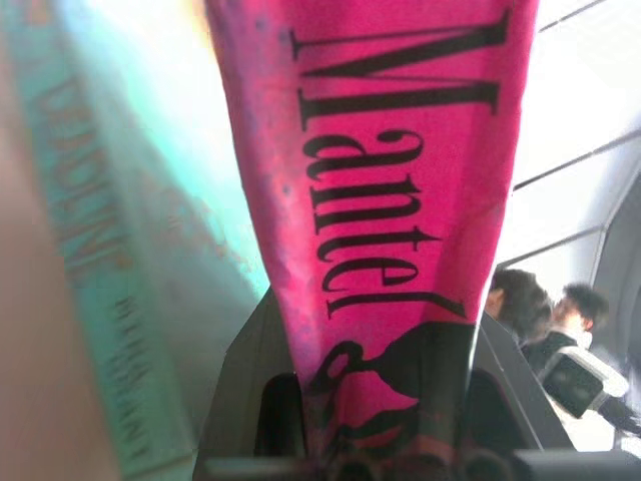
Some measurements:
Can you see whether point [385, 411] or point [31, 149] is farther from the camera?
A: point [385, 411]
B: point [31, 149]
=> B
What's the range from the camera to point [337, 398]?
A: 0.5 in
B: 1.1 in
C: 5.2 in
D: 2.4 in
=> D
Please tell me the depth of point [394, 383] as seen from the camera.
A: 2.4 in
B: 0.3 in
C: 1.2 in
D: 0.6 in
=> A
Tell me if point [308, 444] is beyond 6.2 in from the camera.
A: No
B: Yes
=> A
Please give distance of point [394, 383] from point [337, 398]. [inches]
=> 0.4 in
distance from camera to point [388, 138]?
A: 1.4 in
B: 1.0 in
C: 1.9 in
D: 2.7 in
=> C
